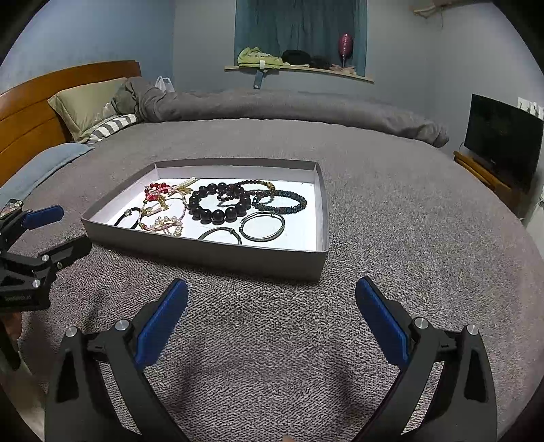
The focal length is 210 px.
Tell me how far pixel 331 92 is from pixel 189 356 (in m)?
2.391

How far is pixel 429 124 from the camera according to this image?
26.02 inches

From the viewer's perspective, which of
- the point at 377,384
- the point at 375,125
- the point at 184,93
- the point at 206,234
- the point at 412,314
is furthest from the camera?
the point at 184,93

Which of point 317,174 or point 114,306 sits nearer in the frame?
point 114,306

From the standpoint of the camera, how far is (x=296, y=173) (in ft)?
1.016

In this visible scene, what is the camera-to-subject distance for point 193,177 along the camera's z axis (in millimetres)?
327

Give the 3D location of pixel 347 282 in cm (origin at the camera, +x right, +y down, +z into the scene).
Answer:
(6.7, 5.0, 16.4)

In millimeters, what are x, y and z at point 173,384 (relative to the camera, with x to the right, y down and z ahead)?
(-71, 119, 109)

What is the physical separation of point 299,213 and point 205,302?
0.149 metres

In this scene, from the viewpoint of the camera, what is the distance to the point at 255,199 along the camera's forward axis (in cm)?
27.1

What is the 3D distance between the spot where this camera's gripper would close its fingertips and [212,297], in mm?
59

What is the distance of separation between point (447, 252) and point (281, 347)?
21.8 cm

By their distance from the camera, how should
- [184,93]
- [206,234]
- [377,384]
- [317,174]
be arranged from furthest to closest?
[184,93] → [317,174] → [206,234] → [377,384]

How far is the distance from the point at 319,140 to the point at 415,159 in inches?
11.45

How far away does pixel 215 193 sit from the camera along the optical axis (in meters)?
0.295

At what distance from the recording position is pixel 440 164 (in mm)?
465

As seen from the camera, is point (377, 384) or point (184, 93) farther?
point (184, 93)

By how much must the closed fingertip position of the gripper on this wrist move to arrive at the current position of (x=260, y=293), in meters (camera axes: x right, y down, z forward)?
(-0.008, 0.019, 0.030)

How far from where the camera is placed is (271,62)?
1.706 metres

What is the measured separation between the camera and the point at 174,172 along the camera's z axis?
0.340 meters

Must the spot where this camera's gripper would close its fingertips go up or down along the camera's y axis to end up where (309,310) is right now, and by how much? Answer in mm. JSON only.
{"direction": "down", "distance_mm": 30}

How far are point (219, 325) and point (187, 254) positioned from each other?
0.067m

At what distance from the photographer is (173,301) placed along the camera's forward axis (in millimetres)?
93

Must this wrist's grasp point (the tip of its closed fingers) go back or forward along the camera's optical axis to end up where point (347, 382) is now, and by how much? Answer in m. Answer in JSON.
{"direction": "back", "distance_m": 0.019}

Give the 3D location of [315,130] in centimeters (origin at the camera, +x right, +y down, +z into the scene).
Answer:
(15.1, -30.5, 63.2)

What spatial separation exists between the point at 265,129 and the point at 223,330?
629mm

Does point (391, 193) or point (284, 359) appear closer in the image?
point (284, 359)
